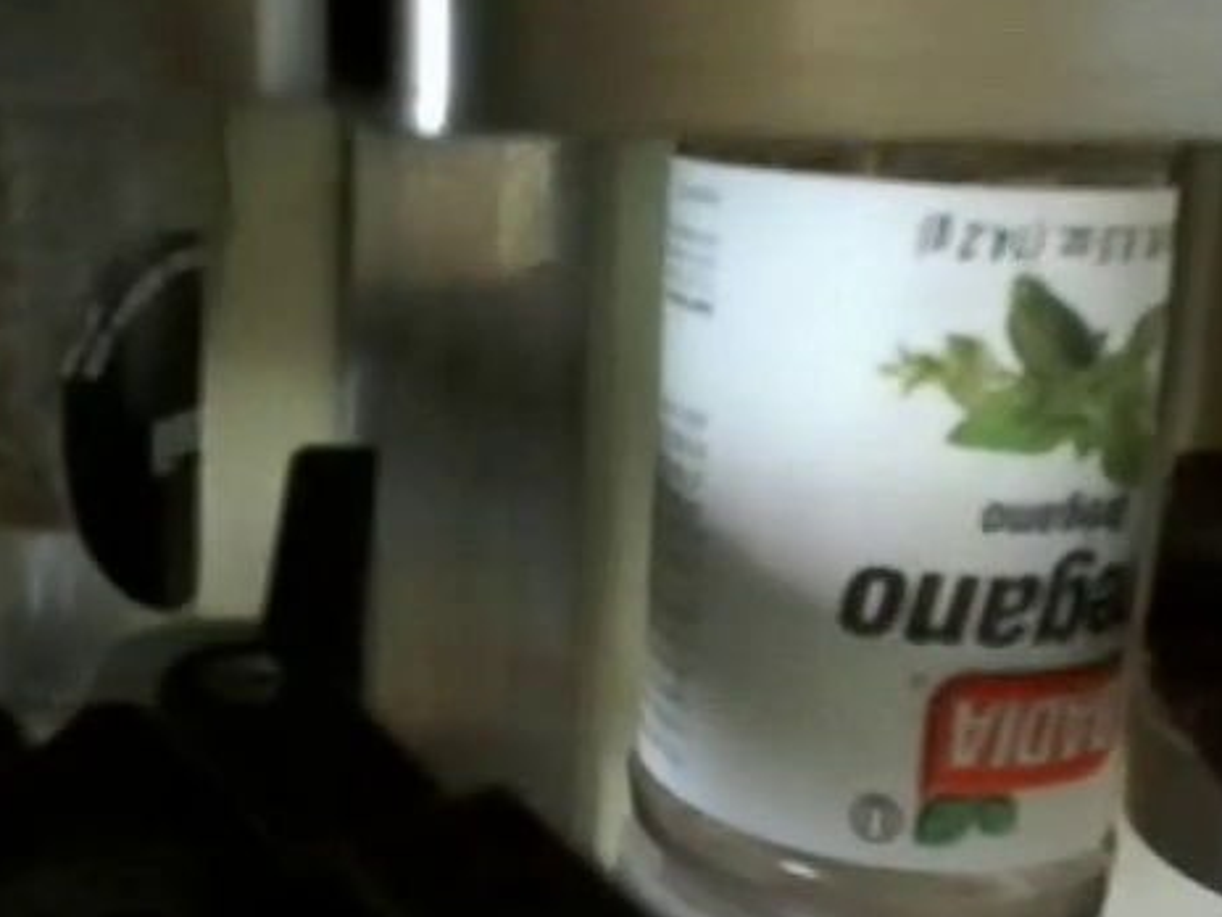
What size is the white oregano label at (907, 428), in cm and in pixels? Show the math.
True size ~ 5.7 cm
Opposite edges: (879, 864), (924, 186)
Size in the image = sqrt((924 - 879)**2 + (864 - 186)**2) = 679 px
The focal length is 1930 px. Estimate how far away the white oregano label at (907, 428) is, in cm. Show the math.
Distance = focal length * true size / size in the image = 1930 * 5.7 / 679 = 16.2 cm
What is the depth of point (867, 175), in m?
0.155
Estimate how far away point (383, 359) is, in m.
0.196
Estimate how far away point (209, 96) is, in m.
0.107
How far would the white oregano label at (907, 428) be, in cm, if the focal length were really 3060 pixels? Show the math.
Distance = focal length * true size / size in the image = 3060 * 5.7 / 679 = 25.7 cm
